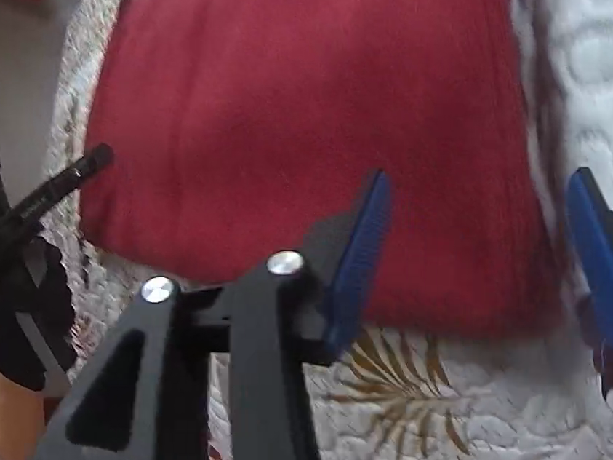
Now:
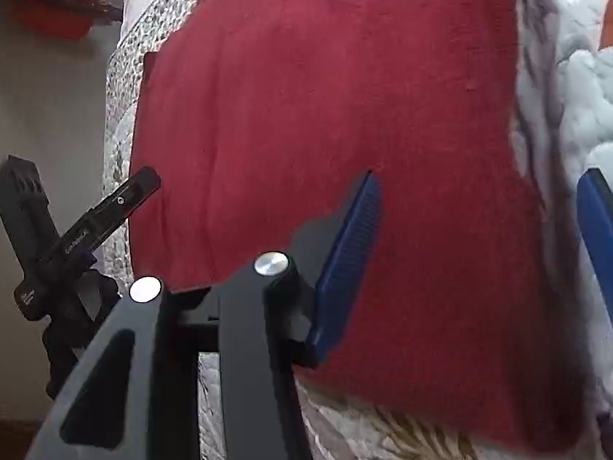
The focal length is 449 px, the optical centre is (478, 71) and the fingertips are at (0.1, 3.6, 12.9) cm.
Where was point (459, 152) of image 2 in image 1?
[458, 66]
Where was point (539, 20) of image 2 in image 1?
out of view
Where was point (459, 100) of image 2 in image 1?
[463, 20]
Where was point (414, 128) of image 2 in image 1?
[416, 47]
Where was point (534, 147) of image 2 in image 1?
[522, 57]
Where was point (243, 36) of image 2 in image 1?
out of view
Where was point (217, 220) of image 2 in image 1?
[189, 148]
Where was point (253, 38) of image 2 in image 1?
out of view
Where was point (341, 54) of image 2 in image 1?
out of view
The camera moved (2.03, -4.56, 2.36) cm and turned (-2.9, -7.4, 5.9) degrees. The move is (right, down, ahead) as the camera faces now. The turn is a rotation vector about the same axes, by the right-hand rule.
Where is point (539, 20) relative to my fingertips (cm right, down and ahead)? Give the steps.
Same point in image 1: out of view, so can't triangulate
Estimated depth ≈ 16.2 cm
Right of the camera = (x − centre x) × depth / focal length = (539 − 478) × 16.2 / 449 = 2.2 cm
Down from the camera = (y − centre y) × depth / focal length = (20 − 71) × 16.2 / 449 = -1.8 cm
From the fingertips = (right, down, depth) − fingertips = (2.2, -1.8, 16.2) − (0.1, 3.6, 12.9) = (2.1, -5.4, 3.3) cm
If I closed now, would that point be between the fingertips? no
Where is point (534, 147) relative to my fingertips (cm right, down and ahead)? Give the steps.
Same point in image 1: (522, 57)
Lens distortion: small
With the camera's turn undone = (522, 57) rotated by (2.9, 7.4, -5.9) degrees = (579, 26)
Shift in y = 26 − 147 = -121 px
Pixels from centre = 26 − 71 = -45 px
Depth = (focal length × move down − pixels from centre × move ahead) / shift = (449 × (-4.56) − (-45) × 2.36) / (-121) = (-2047.44 − (-106.2)) / (-121) = -1941.24 / (-121) = 16.0 cm
Right of the camera = (x − centre x) × depth / focal length = (534 − 478) × 16.0 / 449 = 2.0 cm
Down from the camera = (y − centre y) × depth / focal length = (147 − 71) × 16.0 / 449 = 2.7 cm
From the fingertips = (right, down, depth) − fingertips = (2.0, 2.7, 16.0) − (0.1, 3.6, 12.9) = (1.9, -0.9, 3.1) cm
If I closed now, would that point be between the fingertips? no
